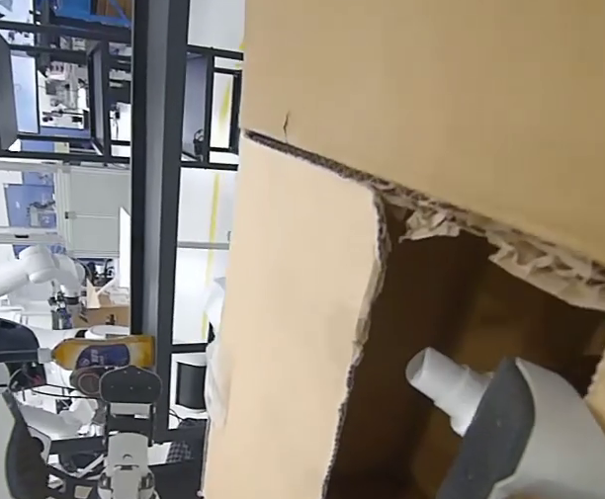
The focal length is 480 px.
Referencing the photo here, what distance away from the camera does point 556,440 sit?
0.073 m

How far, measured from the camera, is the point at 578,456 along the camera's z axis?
72 millimetres

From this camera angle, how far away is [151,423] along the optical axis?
0.440 metres

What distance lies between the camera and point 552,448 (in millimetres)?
73

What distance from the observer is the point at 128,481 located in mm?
407

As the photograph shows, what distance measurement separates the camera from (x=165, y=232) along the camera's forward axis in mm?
713
